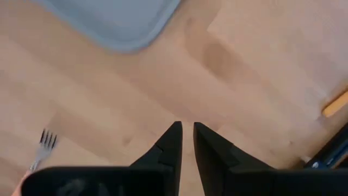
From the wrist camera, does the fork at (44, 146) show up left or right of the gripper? That's left.
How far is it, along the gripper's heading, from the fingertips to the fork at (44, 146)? Approximately 0.161 m.
